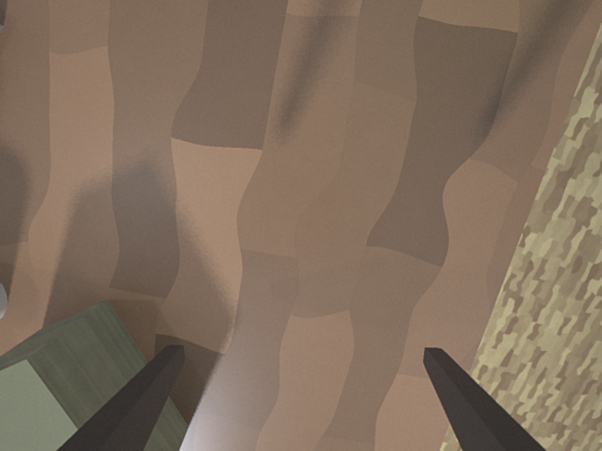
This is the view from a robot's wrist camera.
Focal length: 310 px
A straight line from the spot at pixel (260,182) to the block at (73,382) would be 0.12 m long.
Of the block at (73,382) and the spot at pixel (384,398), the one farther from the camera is the spot at pixel (384,398).
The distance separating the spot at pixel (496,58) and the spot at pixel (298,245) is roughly 0.13 m.
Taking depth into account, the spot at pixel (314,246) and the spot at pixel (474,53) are 0.12 m apart.
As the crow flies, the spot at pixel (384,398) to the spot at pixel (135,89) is 0.21 m.
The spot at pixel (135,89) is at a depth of 0.15 m.
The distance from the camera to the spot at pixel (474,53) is 0.15 m.
